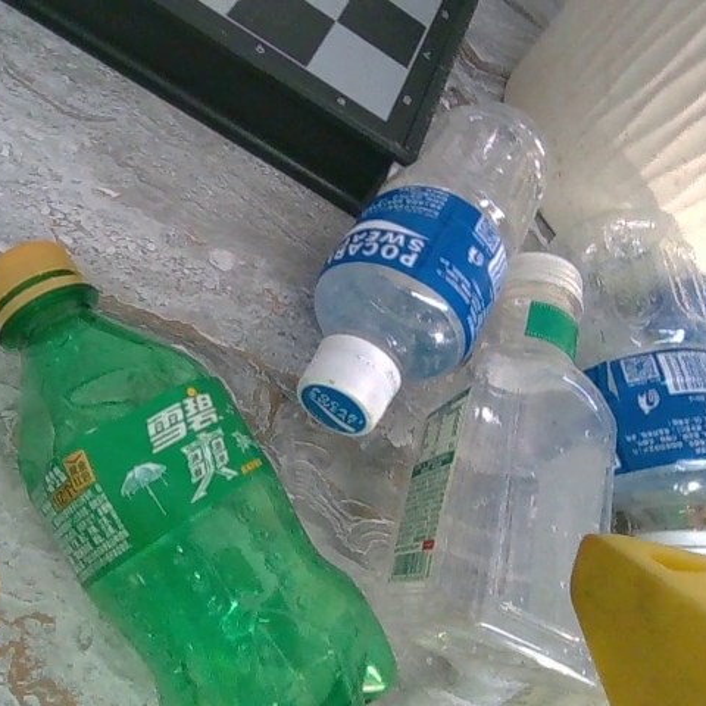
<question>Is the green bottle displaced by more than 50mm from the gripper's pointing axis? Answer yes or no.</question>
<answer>No.</answer>
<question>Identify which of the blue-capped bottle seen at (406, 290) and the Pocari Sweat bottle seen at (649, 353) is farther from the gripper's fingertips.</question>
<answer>The Pocari Sweat bottle.</answer>
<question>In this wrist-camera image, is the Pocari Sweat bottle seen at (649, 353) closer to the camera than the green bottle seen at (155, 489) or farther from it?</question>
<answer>Farther.</answer>
